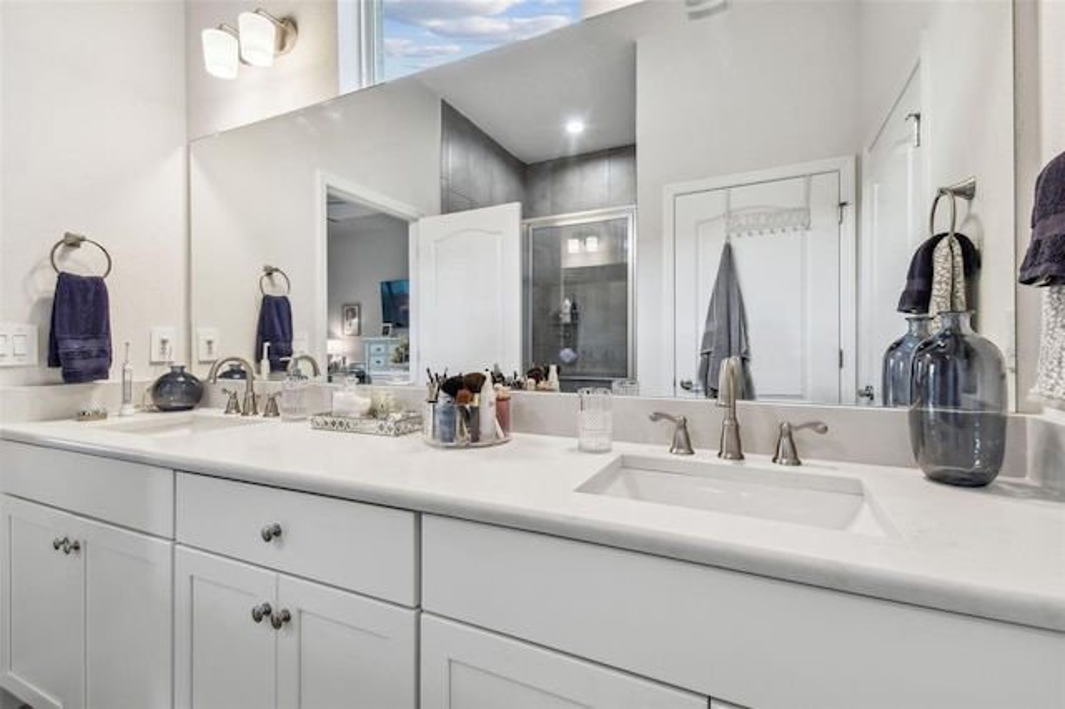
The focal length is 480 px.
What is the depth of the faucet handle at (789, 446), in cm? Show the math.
Edges: (778, 431), (827, 431)
Actual span ≈ 10.1 cm
Span in the image = 827 − 778 = 49 px
Depth = focal length × actual span ÷ span in the image = 480 × 10.1 ÷ 49 = 98.9 cm
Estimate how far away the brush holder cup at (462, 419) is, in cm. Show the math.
Edges: (425, 431), (510, 437)
Actual span ≈ 20.0 cm
Span in the image = √((510 − 425)² + (437 − 431)²) = 85 px
Depth = focal length × actual span ÷ span in the image = 480 × 20.0 ÷ 85 = 112.9 cm
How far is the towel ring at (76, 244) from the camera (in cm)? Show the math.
Edges: (48, 254), (112, 261)
Actual span ≈ 20.6 cm
Span in the image = √((112 − 48)² + (261 − 254)²) = 64 px
Depth = focal length × actual span ÷ span in the image = 480 × 20.6 ÷ 64 = 154.5 cm
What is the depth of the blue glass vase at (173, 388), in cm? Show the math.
Edges: (150, 388), (204, 388)
Actual span ≈ 19.3 cm
Span in the image = 204 − 150 = 54 px
Depth = focal length × actual span ÷ span in the image = 480 × 19.3 ÷ 54 = 171.6 cm
